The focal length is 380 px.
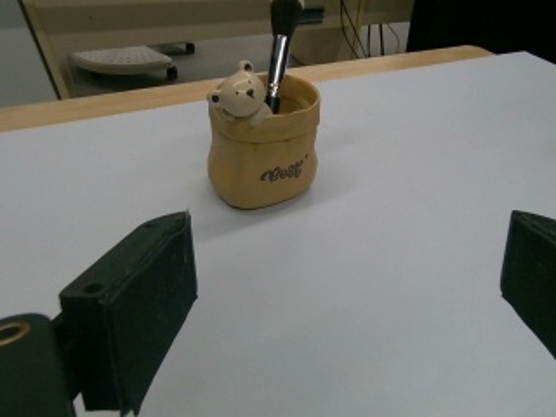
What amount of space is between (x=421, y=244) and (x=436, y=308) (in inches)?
2.16

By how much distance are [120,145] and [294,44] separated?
6.503 feet

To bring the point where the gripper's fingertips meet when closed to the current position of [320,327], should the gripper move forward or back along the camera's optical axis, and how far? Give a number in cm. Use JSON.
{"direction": "forward", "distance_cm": 10.4}

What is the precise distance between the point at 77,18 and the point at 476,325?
4.622ft

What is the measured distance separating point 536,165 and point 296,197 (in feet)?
0.794

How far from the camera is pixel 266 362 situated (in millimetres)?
201

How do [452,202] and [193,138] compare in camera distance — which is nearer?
[452,202]

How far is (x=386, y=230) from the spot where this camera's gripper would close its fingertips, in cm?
17.5

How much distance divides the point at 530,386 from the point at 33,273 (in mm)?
295

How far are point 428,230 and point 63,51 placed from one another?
1.363 meters

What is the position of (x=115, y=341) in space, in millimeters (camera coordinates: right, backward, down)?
(-27, -66, 22)

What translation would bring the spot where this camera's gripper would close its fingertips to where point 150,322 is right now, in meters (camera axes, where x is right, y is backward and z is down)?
(-0.044, 0.036, 0.015)

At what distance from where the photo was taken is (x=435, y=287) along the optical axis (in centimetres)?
23.7

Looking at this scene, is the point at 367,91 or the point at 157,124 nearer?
the point at 157,124

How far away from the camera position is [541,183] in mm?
325

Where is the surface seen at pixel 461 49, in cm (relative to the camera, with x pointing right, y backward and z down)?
(33.3, -65.4, -28.9)

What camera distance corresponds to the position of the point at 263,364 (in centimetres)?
20.0

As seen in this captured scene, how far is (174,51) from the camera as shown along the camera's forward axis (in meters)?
2.105

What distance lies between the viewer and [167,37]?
4.477 ft

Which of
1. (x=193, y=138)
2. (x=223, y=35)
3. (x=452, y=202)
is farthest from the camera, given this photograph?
(x=223, y=35)

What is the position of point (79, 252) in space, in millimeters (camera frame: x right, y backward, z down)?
(-129, -257, 29)

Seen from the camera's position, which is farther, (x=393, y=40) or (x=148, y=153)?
(x=393, y=40)

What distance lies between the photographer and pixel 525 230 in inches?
3.20

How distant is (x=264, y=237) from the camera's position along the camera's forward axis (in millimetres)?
269

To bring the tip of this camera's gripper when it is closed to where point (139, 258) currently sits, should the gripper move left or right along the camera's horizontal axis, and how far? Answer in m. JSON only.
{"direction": "left", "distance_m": 0.046}

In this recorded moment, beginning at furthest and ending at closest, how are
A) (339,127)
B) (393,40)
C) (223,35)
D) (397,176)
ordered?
1. (393,40)
2. (223,35)
3. (339,127)
4. (397,176)

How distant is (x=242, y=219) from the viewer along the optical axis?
0.282 meters
